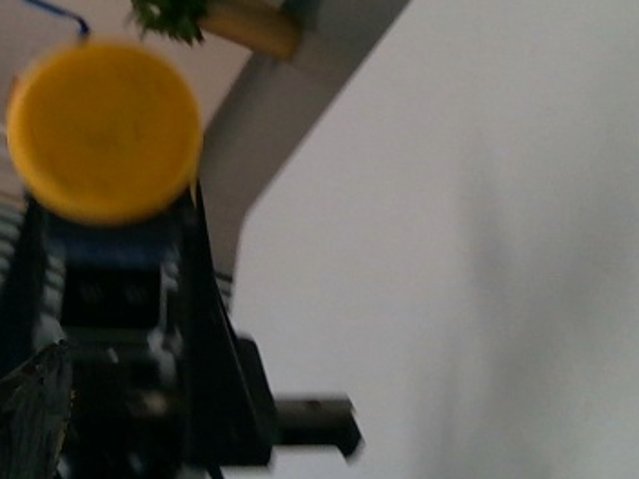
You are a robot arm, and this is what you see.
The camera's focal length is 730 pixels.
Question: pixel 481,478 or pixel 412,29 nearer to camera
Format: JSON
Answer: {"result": "pixel 481,478"}

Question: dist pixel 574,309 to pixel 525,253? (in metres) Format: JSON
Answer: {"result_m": 0.053}

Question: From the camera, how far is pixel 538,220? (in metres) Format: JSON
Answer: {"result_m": 0.388}

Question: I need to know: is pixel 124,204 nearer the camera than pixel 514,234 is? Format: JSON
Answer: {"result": true}

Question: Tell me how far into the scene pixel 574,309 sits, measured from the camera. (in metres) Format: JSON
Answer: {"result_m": 0.344}

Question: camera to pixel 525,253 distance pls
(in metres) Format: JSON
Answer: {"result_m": 0.389}

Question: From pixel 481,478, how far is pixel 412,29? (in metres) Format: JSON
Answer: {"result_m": 0.400}

